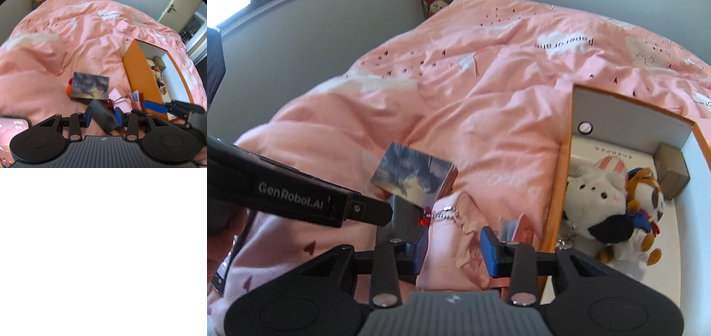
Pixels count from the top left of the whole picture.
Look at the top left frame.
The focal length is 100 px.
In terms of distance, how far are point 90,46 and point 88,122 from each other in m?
0.287

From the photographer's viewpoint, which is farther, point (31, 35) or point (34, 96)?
point (31, 35)

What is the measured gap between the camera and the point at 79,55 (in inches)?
11.69

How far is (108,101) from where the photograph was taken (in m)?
0.219

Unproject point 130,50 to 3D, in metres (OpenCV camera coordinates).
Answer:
(0.100, -0.135, 0.337)

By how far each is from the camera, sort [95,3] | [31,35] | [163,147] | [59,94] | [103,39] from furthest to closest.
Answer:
[95,3], [103,39], [31,35], [59,94], [163,147]

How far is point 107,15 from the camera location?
50.6 cm

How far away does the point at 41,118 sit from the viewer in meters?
0.107

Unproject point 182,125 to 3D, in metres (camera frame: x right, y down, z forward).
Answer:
(0.115, 0.058, 0.099)

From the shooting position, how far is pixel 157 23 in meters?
0.868

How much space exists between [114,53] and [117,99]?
8.39 inches

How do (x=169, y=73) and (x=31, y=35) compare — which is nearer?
(x=31, y=35)

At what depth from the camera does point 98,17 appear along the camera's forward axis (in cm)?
48.3

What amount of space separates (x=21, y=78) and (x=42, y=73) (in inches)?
2.39

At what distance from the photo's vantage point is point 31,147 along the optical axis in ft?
0.127

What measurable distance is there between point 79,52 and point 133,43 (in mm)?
193

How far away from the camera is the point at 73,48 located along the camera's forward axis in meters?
0.317
